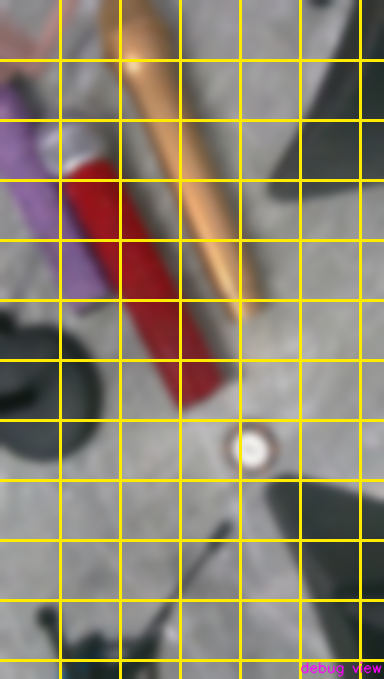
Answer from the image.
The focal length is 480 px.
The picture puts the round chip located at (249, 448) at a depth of thirty-five centimetres.
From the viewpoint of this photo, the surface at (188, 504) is thirty-eight centimetres away.
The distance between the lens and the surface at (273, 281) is thirty-four centimetres.
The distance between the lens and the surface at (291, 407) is thirty-four centimetres.
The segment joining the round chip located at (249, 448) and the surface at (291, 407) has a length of four centimetres.
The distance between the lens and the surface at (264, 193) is thirty-three centimetres.
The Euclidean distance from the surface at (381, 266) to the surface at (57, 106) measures twenty-eight centimetres.
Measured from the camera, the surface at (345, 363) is thirty-two centimetres away.
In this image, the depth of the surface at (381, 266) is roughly thirty-one centimetres.
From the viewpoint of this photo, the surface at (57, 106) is thirty-nine centimetres away.
